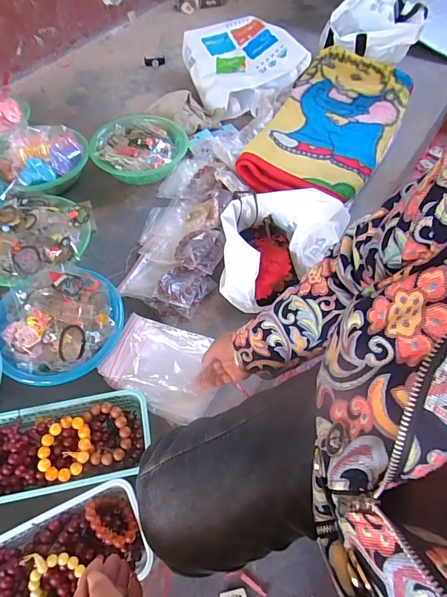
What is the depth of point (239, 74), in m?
1.087
